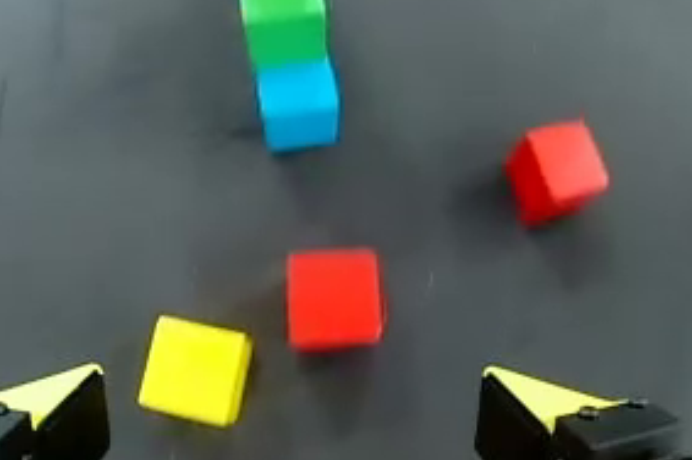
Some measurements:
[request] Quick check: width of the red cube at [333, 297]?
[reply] 1.2in
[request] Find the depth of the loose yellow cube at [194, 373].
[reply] 6.3in
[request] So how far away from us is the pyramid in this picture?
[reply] 7.0in
